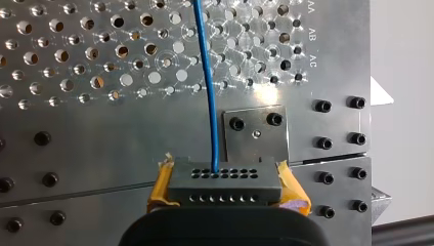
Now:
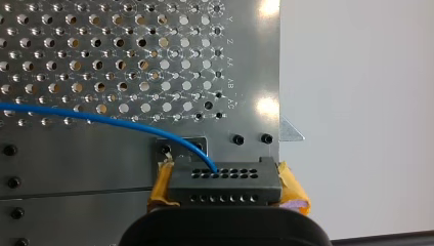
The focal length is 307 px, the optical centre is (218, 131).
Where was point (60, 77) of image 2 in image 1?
[100, 38]
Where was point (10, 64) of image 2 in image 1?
[33, 24]
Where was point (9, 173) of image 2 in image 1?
[43, 168]
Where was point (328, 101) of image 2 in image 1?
[419, 54]
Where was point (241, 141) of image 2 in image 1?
[327, 108]
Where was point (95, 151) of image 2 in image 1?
[150, 132]
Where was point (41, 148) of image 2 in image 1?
[81, 132]
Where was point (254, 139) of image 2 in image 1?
[342, 105]
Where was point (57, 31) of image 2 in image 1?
out of view
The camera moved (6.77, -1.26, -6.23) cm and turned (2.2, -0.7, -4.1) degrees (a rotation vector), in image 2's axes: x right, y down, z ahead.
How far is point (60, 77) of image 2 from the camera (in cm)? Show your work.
Match in image 1: (100, 38)
Lens distortion: small
Without the rotation = (100, 38) rotated by (-2.2, 0.7, 4.1) degrees = (112, 43)
Shift in x = 112 - 60 = 52 px
Pixels from centre = 112 - 218 = -106 px
Depth = (focal length × move right - pixels from centre × move ahead) / shift = (307 × 6.77 - (-106) × (-6.23)) / 52 = (2078.39 - 660.38) / 52 = 1418.01 / 52 = 27.3 cm
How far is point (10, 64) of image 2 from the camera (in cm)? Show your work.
Match in image 1: (33, 24)
Lens distortion: small
Without the rotation = (33, 24) rotated by (-2.2, 0.7, 4.1) degrees = (48, 25)
Shift in y = 25 - 64 = -39 px
Pixels from centre = 25 - 131 = -106 px
Depth = (focal length × move down - pixels from centre × move ahead) / shift = (307 × (-1.26) - (-106) × (-6.23)) / (-39) = (-386.82 - 660.38) / (-39) = -1047.2 / (-39) = 26.9 cm
